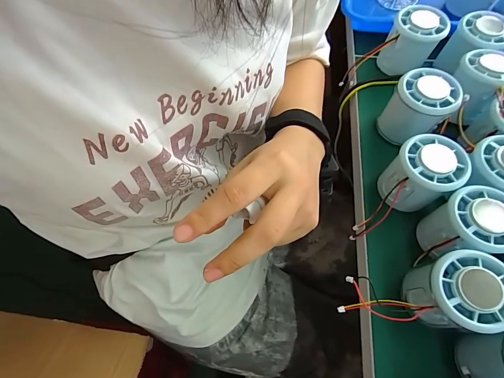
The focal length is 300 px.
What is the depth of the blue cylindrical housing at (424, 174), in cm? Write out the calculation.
Edge pixels: (378, 193), (463, 148)
Actual span ≈ 8.9 cm
Span in the image = √((463 - 378)² + (193 - 148)²) = 96 px
Distance from the camera = focal length × actual span / span in the image = 300 × 8.9 / 96 = 27.8 cm
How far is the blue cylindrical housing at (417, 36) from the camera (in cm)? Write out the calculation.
Edge pixels: (436, 8), (383, 73)
Actual span ≈ 9.7 cm
Span in the image = √((436 - 383)² + (73 - 8)²) = 84 px
Distance from the camera = focal length × actual span / span in the image = 300 × 9.7 / 84 = 34.6 cm
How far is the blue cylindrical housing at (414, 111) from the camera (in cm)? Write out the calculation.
Edge pixels: (379, 134), (454, 77)
Actual span ≈ 9.6 cm
Span in the image = √((454 - 379)² + (134 - 77)²) = 94 px
Distance from the camera = focal length × actual span / span in the image = 300 × 9.6 / 94 = 30.6 cm
